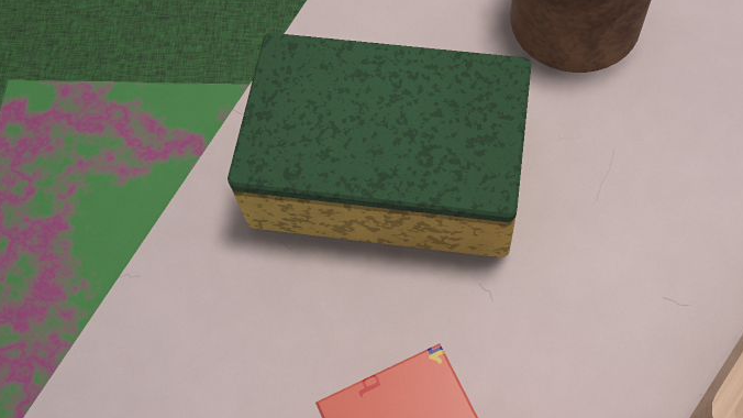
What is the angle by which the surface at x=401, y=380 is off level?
0°
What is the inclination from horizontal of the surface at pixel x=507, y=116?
0°
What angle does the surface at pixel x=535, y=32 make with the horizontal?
90°
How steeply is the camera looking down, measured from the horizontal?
64°
